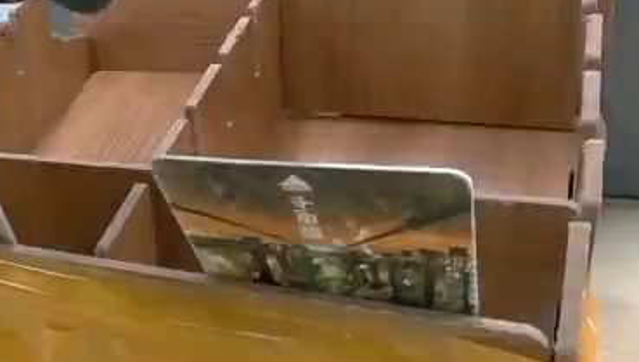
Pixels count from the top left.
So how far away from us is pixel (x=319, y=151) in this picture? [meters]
About 0.223 m
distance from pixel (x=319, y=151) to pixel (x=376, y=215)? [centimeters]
About 11.4 cm
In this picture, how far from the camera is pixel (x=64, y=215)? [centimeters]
About 17.3 cm
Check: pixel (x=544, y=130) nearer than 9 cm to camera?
No
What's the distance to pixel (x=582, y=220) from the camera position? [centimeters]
About 13.7 cm
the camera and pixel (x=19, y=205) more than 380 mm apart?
No
